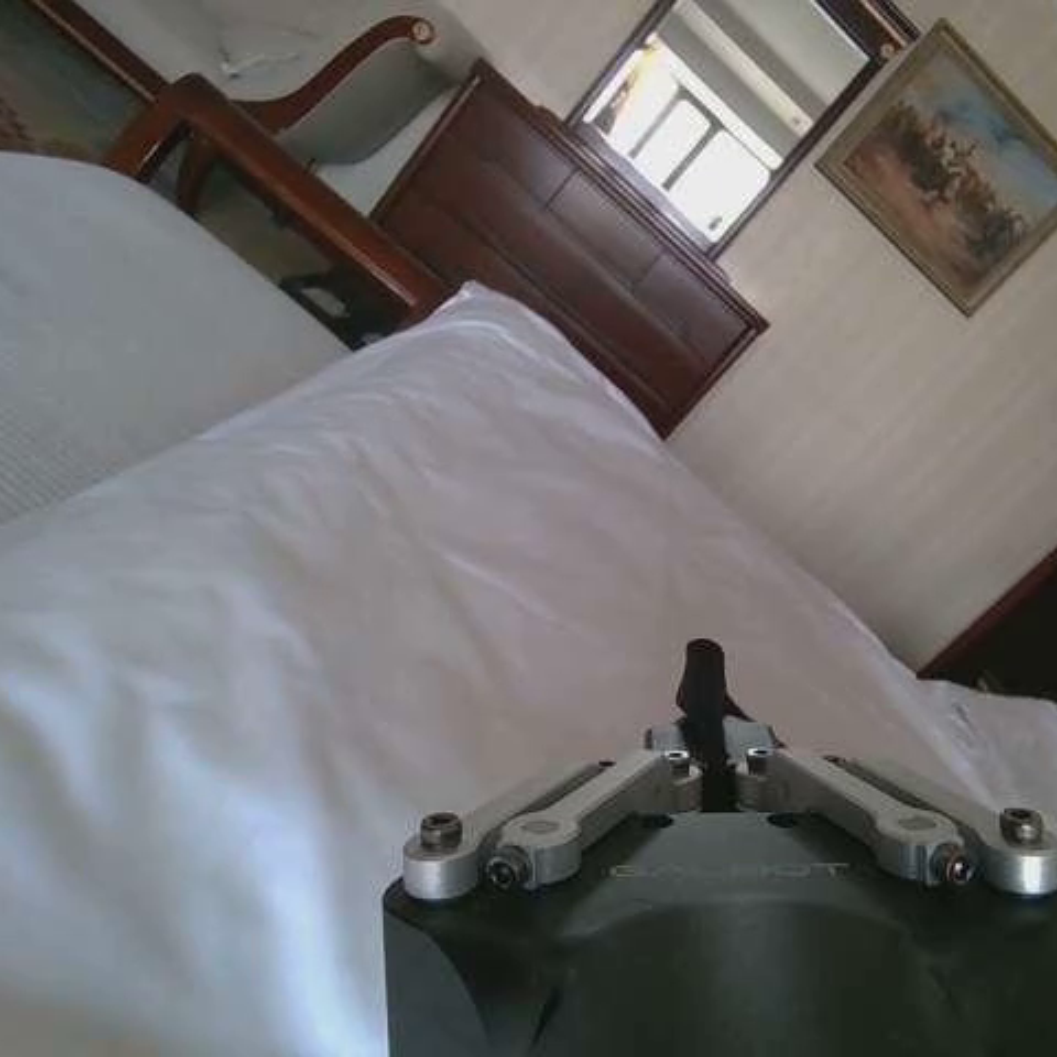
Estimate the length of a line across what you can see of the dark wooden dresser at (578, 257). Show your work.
True size ≈ 112.2 cm
Endpoints: (425, 140), (724, 369)
Size in pixels = sqrt((724 - 425)^2 + (369 - 140)^2) = 377 px
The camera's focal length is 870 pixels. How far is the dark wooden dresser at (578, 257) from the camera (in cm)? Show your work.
Distance = focal length * true size / size in pixels = 870 * 112.2 / 377 = 258.9 cm
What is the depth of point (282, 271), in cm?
263.3
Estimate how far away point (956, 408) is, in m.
3.283
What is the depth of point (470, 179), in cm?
257.6
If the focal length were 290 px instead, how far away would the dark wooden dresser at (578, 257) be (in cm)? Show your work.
Distance = focal length * true size / size in pixels = 290 * 112.2 / 377 = 86.3 cm
